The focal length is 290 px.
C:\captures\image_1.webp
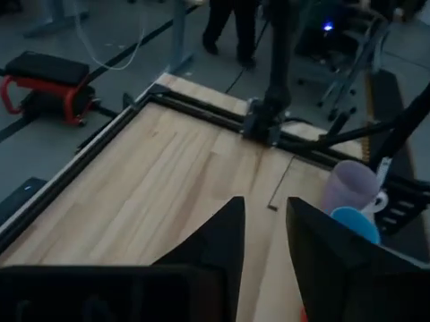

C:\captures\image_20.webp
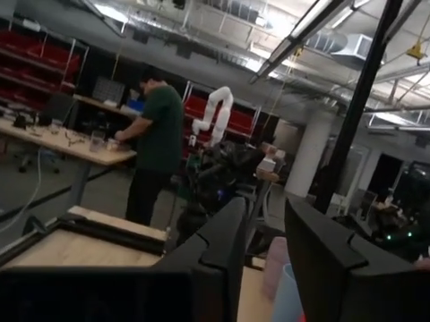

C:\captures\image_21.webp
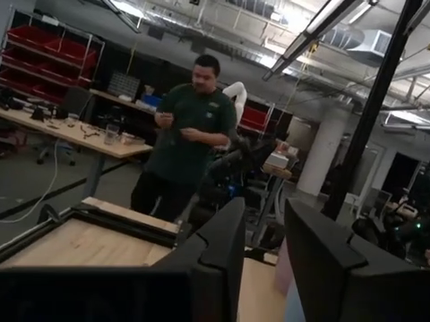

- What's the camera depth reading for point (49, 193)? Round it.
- 120 inches
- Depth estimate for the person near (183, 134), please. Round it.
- 71 inches
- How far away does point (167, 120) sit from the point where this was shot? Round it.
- 72 inches
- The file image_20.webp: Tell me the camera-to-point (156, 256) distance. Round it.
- 35 inches
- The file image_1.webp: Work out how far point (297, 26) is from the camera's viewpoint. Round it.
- 27 inches
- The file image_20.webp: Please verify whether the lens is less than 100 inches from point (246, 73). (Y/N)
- N
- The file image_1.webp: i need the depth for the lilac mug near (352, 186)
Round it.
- 20 inches
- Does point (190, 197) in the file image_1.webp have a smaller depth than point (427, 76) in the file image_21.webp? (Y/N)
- Y
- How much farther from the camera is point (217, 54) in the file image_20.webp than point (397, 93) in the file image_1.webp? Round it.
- 58 inches
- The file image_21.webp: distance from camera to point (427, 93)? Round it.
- 156 inches
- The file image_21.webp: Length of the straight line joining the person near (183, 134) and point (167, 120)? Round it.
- 5 inches
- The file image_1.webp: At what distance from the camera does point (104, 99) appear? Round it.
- 91 inches
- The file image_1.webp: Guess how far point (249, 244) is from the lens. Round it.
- 25 inches
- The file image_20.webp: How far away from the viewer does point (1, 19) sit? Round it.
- 170 inches
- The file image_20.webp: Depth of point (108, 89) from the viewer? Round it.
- 179 inches
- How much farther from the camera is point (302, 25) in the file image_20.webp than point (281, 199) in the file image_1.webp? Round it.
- 73 inches
